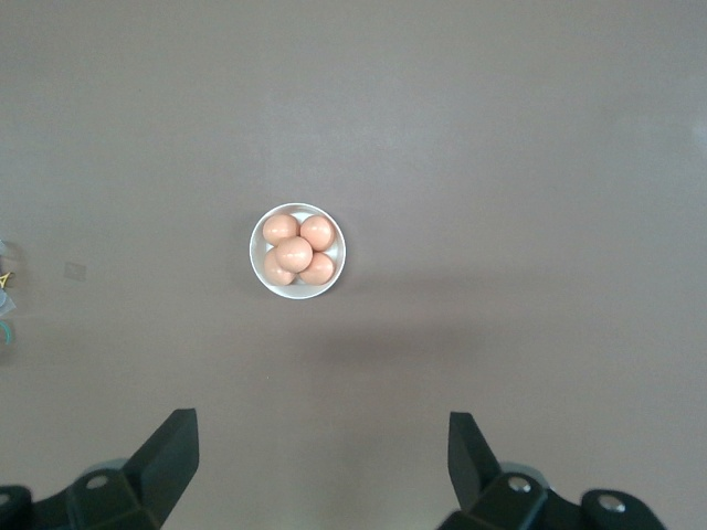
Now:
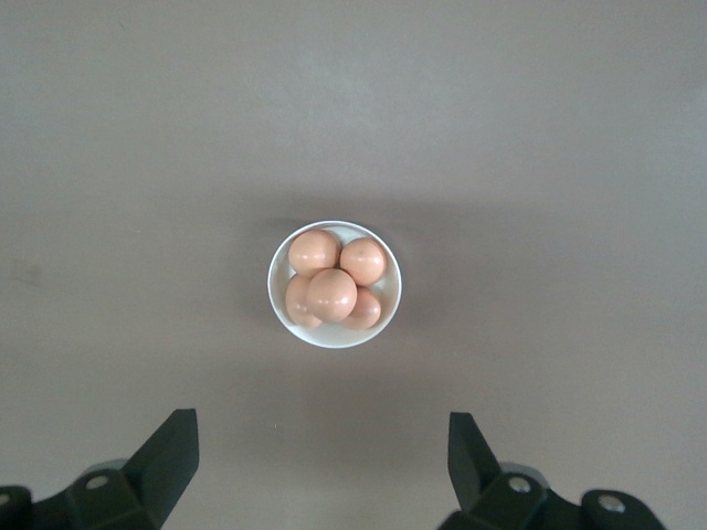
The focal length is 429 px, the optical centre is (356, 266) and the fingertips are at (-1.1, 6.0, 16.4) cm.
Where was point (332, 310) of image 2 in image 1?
[293, 261]
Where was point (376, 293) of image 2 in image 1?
[328, 255]
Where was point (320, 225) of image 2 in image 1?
[285, 208]
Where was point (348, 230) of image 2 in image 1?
[306, 212]
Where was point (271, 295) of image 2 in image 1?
[253, 263]
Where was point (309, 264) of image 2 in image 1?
[278, 235]
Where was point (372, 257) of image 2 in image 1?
[322, 227]
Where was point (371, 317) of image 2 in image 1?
[326, 272]
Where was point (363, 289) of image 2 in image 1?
[319, 253]
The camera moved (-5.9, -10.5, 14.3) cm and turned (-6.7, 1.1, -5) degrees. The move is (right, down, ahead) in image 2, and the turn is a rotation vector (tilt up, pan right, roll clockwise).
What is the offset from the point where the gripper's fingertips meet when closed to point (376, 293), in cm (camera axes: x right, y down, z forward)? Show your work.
Same point in image 1: (328, 255)
Lens distortion: small
Without the rotation = (328, 255) rotated by (6.7, -1.1, 5) degrees = (323, 202)
Parallax in y = 202 - 293 = -91 px
Pixels from centre = 202 - 266 = -64 px
Depth = (focal length * move down - pixels from centre * move ahead) / parallax = (429 * (-10.5) - (-64) * 14.3) / (-91) = (-4504.5 - (-915.2)) / (-91) = -3589.3 / (-91) = 39.4 cm
Right of the camera = (x - centre x) * depth / focal length = (376 - 356) * 39.4 / 429 = 1.8 cm
Down from the camera = (y - centre y) * depth / focal length = (293 - 266) * 39.4 / 429 = 2.5 cm
Offset = (right, down, depth) - fingertips = (1.8, 2.5, 39.4) - (-1.1, 6.0, 16.4) = (2.9, -3.5, 23.0) cm
Between the fingers? no
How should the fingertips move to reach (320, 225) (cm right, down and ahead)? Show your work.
Same point in image 1: (285, 208)
Lens distortion: small
Without the rotation = (285, 208) rotated by (6.7, -1.1, 5) degrees = (282, 149)
Parallax in y = 149 - 225 = -76 px
Pixels from centre = 149 - 266 = -117 px
Depth = (focal length * move down - pixels from centre * move ahead) / parallax = (429 * (-10.5) - (-117) * 14.3) / (-76) = (-4504.5 - (-1673.1)) / (-76) = -2831.4 / (-76) = 37.3 cm
Right of the camera = (x - centre x) * depth / focal length = (320 - 356) * 37.3 / 429 = -3.1 cm
Down from the camera = (y - centre y) * depth / focal length = (225 - 266) * 37.3 / 429 = -3.6 cm
Offset = (right, down, depth) - fingertips = (-3.1, -3.6, 37.3) - (-1.1, 6.0, 16.4) = (-2.0, -9.6, 20.9) cm
Between the fingers? no
